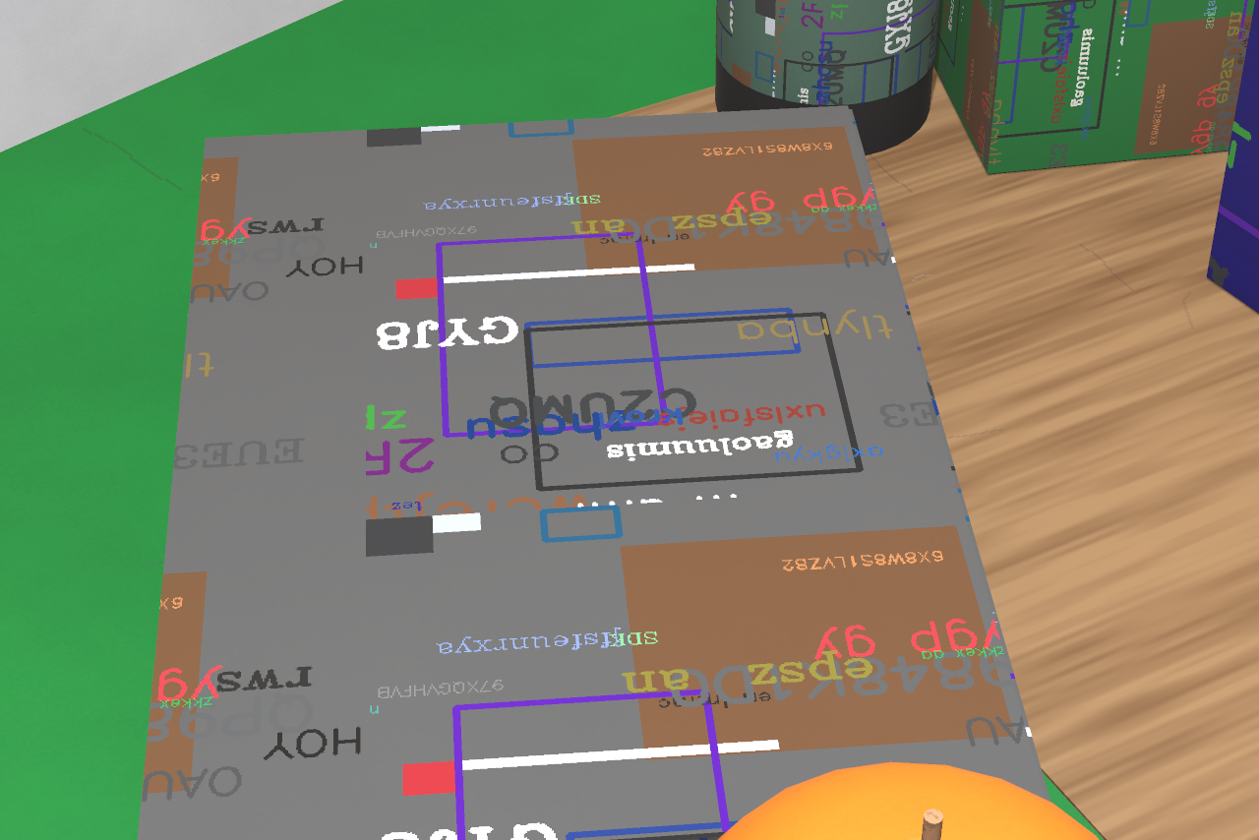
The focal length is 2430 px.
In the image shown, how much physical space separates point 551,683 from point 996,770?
0.08 meters

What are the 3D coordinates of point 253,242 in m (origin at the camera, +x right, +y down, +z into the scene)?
(-0.080, -0.038, 0.514)

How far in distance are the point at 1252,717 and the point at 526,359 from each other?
15.4 centimetres

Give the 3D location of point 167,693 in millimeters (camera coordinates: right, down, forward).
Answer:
(-78, 46, 412)

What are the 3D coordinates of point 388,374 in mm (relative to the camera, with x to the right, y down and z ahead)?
(-48, -9, 479)

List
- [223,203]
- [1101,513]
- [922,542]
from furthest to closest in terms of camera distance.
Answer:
[223,203], [1101,513], [922,542]

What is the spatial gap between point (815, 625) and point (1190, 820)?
72mm

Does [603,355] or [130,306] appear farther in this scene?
[130,306]

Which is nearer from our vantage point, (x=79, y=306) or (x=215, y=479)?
(x=215, y=479)

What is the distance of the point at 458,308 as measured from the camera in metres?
0.50

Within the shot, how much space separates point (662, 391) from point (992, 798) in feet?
0.52

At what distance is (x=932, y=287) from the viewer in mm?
536

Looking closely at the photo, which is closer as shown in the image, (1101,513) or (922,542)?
(922,542)

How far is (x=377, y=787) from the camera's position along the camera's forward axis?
0.40 meters

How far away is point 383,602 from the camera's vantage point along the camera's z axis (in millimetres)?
429

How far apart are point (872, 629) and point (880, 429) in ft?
0.18

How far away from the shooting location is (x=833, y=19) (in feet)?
1.81

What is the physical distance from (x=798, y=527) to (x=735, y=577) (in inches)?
0.70

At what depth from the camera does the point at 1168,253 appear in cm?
54.6

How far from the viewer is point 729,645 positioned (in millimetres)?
420

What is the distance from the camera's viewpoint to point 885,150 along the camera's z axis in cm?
57.9

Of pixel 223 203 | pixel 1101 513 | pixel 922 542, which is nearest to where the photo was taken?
pixel 922 542

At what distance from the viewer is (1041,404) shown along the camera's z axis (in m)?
0.50
